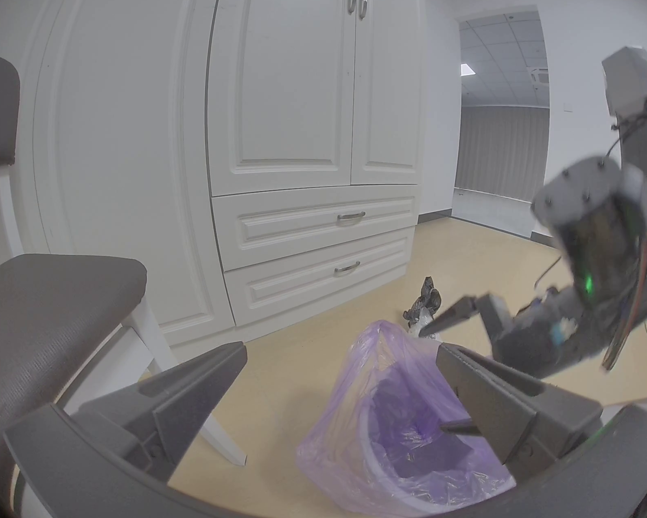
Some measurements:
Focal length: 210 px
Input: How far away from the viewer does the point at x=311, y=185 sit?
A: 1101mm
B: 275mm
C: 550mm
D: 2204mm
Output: C
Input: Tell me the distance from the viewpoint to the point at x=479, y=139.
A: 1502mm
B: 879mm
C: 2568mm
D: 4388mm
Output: D
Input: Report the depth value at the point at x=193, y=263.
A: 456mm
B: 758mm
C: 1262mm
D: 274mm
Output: A
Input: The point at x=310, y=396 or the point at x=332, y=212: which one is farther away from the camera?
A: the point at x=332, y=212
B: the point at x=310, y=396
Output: A
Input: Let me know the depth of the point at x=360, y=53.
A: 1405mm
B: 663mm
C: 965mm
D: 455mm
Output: D
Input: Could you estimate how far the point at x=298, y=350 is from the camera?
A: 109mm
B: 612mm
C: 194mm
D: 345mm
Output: B
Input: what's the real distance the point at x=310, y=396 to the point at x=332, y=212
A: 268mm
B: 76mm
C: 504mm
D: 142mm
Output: C
